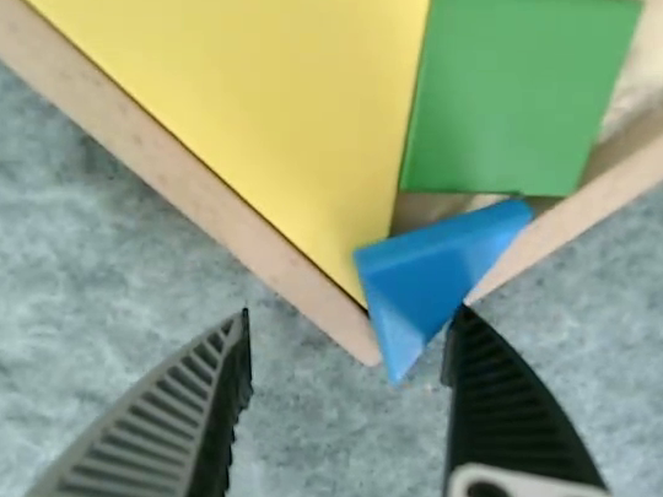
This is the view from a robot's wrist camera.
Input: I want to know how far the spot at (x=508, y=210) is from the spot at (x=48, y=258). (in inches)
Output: 3.7 inches
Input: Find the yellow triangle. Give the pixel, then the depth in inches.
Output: (x=235, y=77), 3.7 inches
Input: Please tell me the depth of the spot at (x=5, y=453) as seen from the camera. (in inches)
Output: 5.8 inches
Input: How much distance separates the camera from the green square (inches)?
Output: 3.8 inches
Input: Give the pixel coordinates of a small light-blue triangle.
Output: (x=430, y=279)
